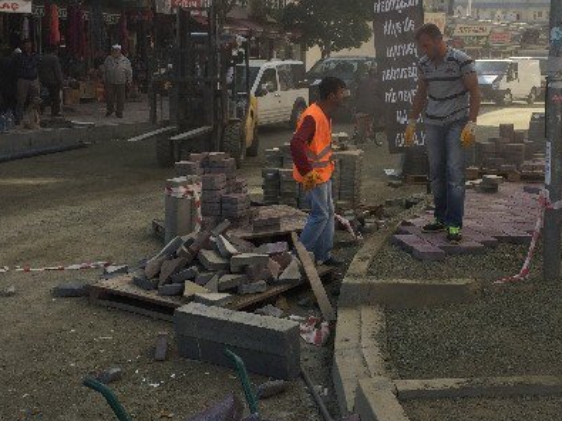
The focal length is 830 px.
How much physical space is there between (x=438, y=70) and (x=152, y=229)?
11.1 feet

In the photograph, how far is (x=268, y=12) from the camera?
33528 millimetres

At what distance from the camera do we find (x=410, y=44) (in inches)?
430

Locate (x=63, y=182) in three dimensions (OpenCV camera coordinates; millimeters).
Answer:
(-3100, -409, 12287)

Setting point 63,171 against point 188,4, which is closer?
point 63,171

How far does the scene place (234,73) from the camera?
1411 centimetres

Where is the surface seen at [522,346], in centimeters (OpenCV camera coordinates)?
(139, 78, 475)

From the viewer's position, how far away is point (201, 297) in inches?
238

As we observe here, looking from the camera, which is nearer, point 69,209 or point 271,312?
point 271,312

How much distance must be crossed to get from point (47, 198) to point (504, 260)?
254 inches

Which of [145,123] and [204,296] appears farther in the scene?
[145,123]

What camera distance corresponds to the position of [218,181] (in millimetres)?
8027

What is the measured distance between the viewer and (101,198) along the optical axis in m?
10.9

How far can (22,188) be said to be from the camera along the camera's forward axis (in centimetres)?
1183

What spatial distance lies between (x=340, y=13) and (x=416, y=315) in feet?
97.8

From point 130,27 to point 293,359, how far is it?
24744 millimetres

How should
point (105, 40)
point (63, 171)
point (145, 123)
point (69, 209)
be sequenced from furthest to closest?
point (105, 40) → point (145, 123) → point (63, 171) → point (69, 209)

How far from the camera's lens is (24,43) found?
20696 mm

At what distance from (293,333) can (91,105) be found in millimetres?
20436

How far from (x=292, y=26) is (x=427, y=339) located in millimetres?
30610

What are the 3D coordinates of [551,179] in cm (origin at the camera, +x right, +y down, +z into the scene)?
(198, -22, 597)

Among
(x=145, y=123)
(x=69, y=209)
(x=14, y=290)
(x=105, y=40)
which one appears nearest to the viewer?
(x=14, y=290)

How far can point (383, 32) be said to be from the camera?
436 inches
